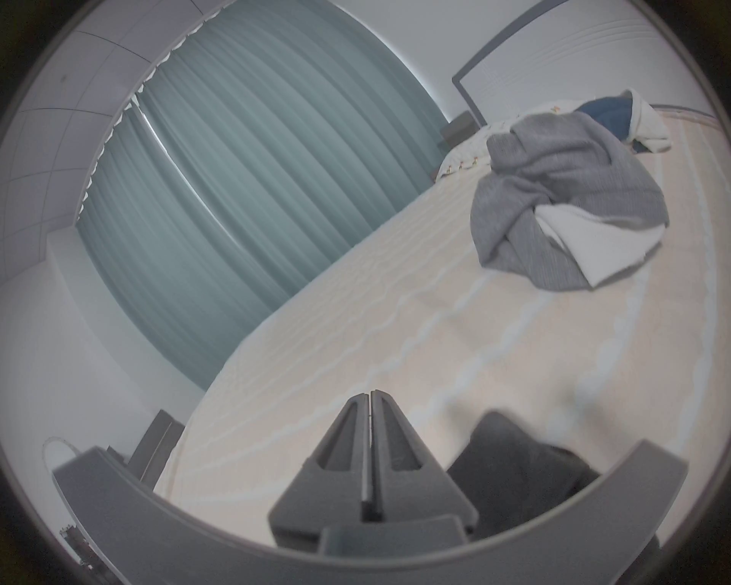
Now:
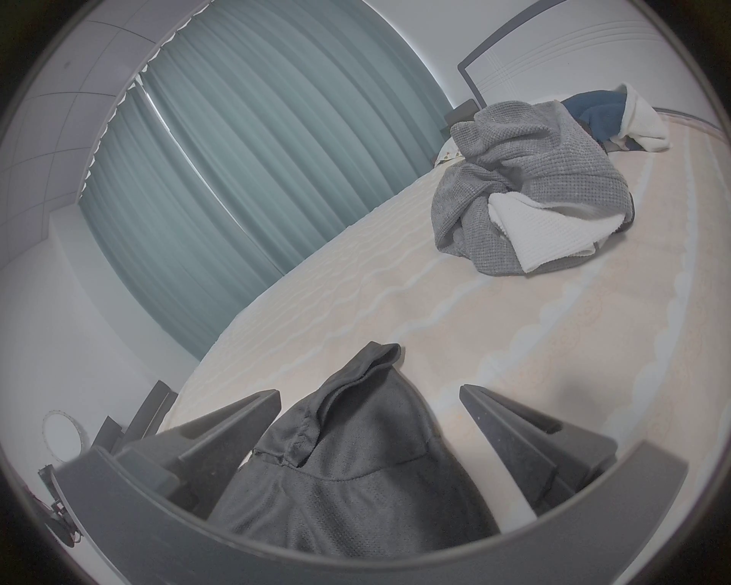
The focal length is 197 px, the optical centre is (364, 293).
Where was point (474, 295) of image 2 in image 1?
[545, 314]
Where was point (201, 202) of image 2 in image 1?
[200, 225]
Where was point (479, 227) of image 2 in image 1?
[535, 241]
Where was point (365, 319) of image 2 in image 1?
[417, 349]
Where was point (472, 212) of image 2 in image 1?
[522, 225]
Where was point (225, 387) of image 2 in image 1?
[242, 428]
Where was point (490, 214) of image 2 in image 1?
[542, 228]
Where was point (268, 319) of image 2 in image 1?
[282, 348]
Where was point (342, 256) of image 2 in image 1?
[358, 277]
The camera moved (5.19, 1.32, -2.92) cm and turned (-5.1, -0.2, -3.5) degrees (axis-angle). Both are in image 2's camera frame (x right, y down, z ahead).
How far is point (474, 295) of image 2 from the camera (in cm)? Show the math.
Match in image 1: (545, 314)
Lens distortion: too large to triangulate
Depth by eye ~ 15.5 cm
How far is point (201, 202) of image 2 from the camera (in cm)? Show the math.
Match in image 1: (200, 225)
Lens distortion: too large to triangulate
Depth by eye ~ 109.8 cm
